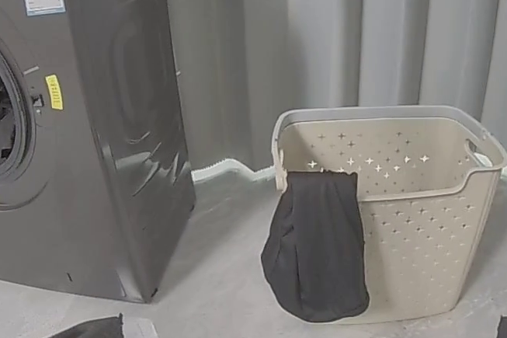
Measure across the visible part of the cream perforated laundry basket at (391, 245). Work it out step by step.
Actual size ≈ 42.0 cm
Opposite edges: (388, 108), (394, 320)
Size in pixels = √((394 - 388)² + (320 - 108)²) = 212 px
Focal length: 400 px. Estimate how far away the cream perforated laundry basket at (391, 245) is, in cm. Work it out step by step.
Depth = focal length × actual size / size in pixels = 400 × 42.0 / 212 = 79.2 cm
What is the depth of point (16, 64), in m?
0.56
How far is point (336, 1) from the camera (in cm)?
102.4
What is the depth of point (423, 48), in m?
1.12
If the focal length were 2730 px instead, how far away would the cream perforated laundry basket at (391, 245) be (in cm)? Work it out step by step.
Depth = focal length × actual size / size in pixels = 2730 × 42.0 / 212 = 540.8 cm
